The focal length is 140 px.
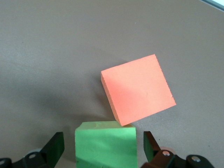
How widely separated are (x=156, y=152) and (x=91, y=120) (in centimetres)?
10.2

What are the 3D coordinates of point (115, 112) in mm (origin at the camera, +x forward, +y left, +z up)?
(151, -2, -32)

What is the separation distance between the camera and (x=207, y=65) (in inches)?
8.33

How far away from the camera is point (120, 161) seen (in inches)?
5.00

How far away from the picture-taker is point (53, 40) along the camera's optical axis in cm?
20.0

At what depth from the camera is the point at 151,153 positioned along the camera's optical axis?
118mm

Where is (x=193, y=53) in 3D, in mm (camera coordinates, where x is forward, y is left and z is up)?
(213, -128, 49)

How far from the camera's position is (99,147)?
0.421ft

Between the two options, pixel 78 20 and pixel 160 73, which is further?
pixel 78 20

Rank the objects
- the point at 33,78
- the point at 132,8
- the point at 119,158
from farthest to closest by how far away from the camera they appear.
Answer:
the point at 132,8 > the point at 33,78 > the point at 119,158

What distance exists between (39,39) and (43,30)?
0.049ft

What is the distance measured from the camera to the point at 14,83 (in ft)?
0.615

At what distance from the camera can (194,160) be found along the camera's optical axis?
94 millimetres

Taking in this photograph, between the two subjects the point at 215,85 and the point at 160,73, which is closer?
the point at 160,73

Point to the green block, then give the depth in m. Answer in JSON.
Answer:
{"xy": [104, 141], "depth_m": 0.129}

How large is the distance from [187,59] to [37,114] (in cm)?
23.6

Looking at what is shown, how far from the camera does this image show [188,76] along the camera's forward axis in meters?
0.207

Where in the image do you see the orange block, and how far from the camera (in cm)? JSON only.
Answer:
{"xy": [138, 89], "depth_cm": 13.8}

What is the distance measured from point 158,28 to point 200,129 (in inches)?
6.56
